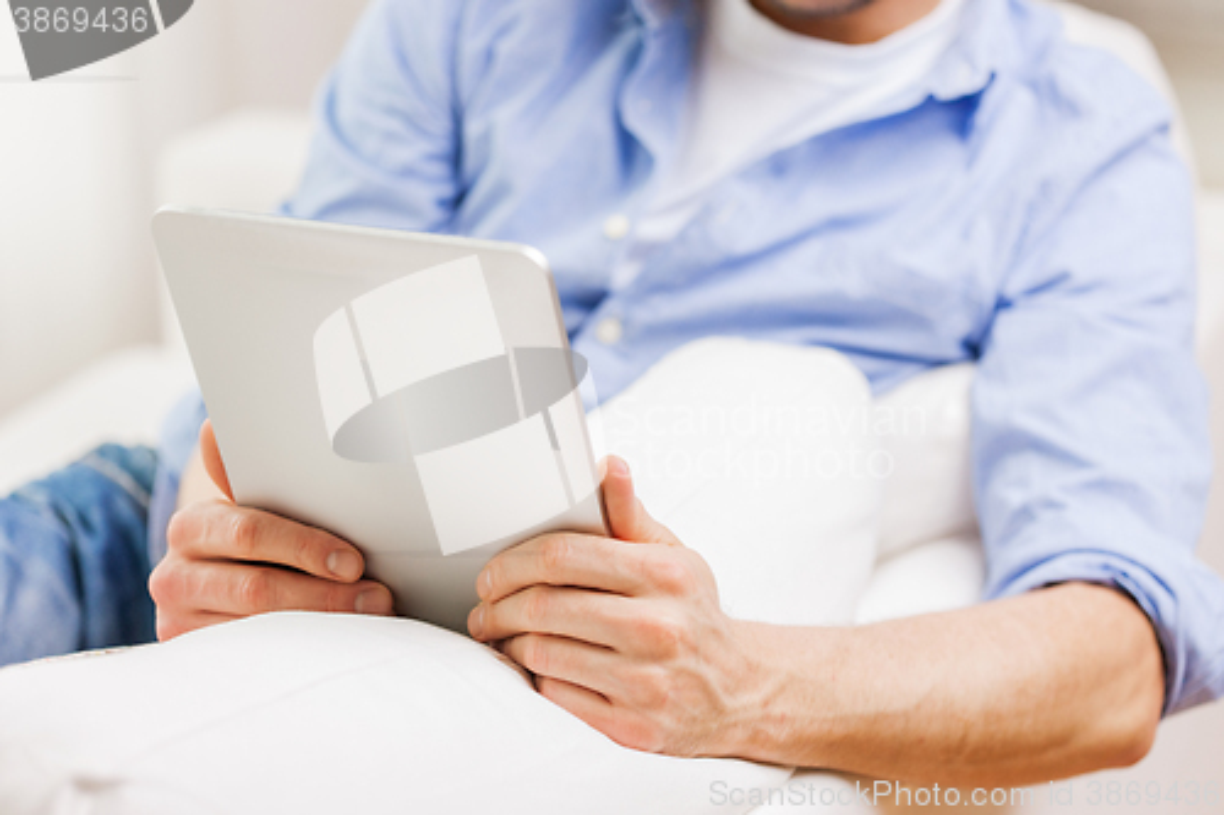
In this image, which is closer: the tablet computer or the white pillow at pixel <926, 461>?
The tablet computer.
I want to know how far the point at <762, 285> is from the camera.
1149 millimeters.
Between the point at <515, 201> and the point at <459, 564>, which is further from where the shot was taken?
The point at <515, 201>.
